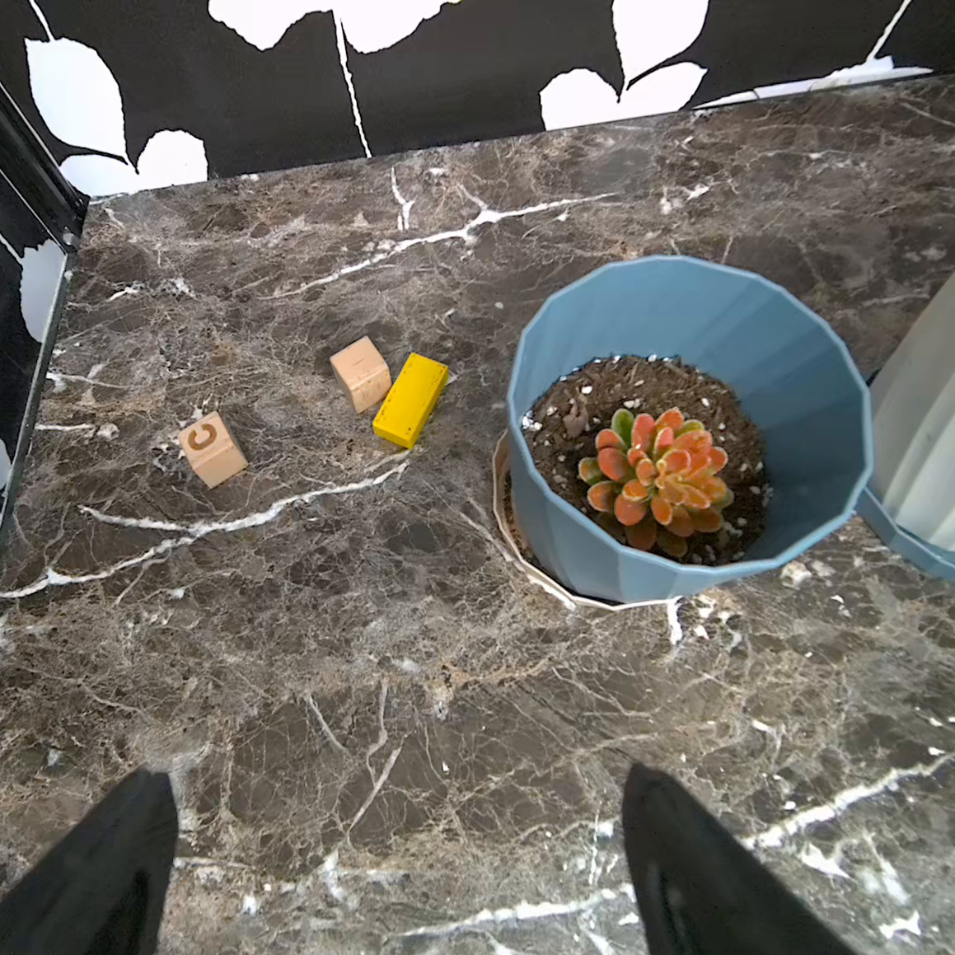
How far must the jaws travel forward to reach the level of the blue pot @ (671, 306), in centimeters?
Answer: I'd say 21.1 cm.
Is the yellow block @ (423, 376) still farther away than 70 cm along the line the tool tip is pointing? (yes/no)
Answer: no
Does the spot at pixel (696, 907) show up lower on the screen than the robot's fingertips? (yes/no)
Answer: Yes.
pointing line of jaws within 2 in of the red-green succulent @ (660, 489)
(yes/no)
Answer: no
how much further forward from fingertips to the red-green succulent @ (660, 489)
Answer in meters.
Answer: 0.150 m.
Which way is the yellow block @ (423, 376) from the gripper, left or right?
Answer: Looks like right.
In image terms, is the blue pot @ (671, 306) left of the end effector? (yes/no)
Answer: no
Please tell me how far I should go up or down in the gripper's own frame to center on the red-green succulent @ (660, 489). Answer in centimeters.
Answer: It's 2.4 cm down in the gripper's frame.
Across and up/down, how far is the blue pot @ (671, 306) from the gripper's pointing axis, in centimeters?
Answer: Move 13.3 cm right and 3.7 cm up.
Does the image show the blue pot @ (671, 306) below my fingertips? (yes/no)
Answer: No.
